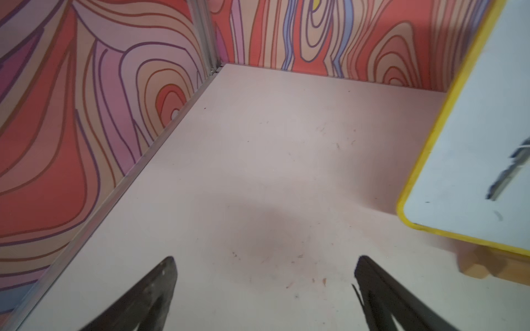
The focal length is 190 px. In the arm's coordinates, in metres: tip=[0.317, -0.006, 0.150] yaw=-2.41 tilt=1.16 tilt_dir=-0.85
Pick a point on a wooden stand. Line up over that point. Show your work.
Wooden stand: at (484, 261)
Where the gripper would land: (264, 299)
Gap right in the image: about 0.216 m
Gap up in the image: about 0.024 m
Image right, in the arm's axes = (cos(yaw), sin(yaw)) = (cos(-2.41), sin(-2.41)) = (-0.744, -0.668)
Image up, in the arm's axes = (-sin(yaw), cos(yaw)) = (0.668, -0.744)
Move = gap right * image right + gap up * image up = 0.216 * (-0.744, -0.668) + 0.024 * (0.668, -0.744) = (-0.145, -0.162) m
Goal = tip + move = (0.317, -0.006) + (-0.145, -0.162) = (0.172, -0.168) m
Length of the move = sqrt((-0.145)^2 + (-0.162)^2) = 0.217 m
Lined up already (within 0.02 m)? 0.217 >= 0.02, so no
